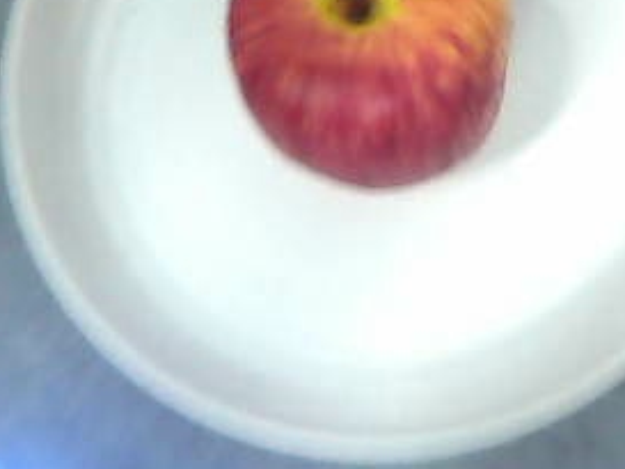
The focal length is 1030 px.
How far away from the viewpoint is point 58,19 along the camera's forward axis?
300 millimetres

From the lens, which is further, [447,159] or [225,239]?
[225,239]

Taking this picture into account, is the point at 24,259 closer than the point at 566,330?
No

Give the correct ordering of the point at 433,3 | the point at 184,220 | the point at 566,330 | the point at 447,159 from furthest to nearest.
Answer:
the point at 184,220
the point at 566,330
the point at 447,159
the point at 433,3

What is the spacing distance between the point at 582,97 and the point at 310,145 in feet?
0.292

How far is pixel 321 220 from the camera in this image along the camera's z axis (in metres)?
0.288

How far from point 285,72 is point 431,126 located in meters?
0.035

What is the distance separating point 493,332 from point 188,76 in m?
0.114

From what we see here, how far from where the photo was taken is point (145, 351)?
0.276 meters

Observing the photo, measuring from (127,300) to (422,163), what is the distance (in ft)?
0.301

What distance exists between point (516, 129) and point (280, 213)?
70mm

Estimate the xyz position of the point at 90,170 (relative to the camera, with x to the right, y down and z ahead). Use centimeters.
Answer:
(-6.3, -1.8, 29.3)

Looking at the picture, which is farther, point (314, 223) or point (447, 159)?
point (314, 223)

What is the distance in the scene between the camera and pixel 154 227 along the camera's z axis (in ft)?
0.956

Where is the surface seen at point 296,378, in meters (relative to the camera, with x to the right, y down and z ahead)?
(-0.004, 0.039, 0.279)

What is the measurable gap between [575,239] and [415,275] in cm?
4.4

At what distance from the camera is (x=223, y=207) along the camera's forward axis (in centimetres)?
29.2

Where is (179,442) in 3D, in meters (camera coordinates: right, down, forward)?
(-0.036, 0.057, 0.288)

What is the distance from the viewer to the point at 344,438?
264 millimetres

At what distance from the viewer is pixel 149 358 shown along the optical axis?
0.902ft

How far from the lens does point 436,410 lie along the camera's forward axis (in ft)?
0.884

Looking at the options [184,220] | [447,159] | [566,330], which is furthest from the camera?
[184,220]

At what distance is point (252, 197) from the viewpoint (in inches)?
11.46
